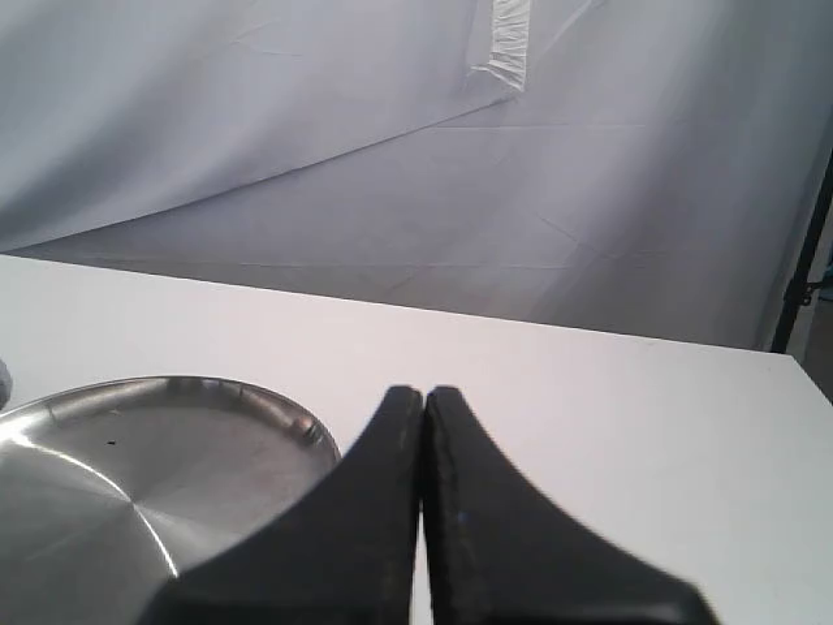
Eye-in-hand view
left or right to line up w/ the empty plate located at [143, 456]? Left.
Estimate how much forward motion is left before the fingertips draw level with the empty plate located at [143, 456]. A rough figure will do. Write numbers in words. Twenty-eight centimetres.
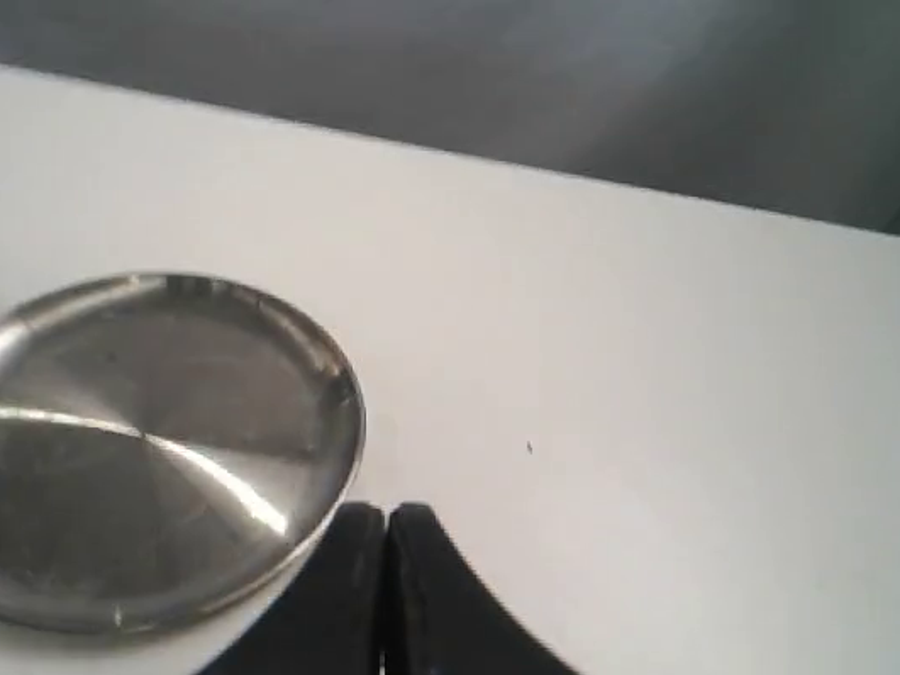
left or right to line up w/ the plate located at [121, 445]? Left.
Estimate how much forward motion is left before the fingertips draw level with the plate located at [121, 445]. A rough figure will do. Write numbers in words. Thirty-four centimetres.
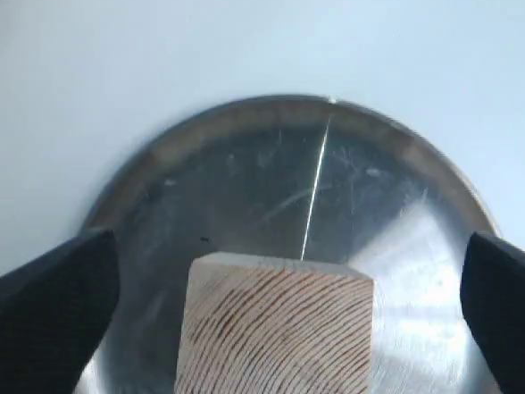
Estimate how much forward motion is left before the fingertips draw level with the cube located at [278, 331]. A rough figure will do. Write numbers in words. Five centimetres.
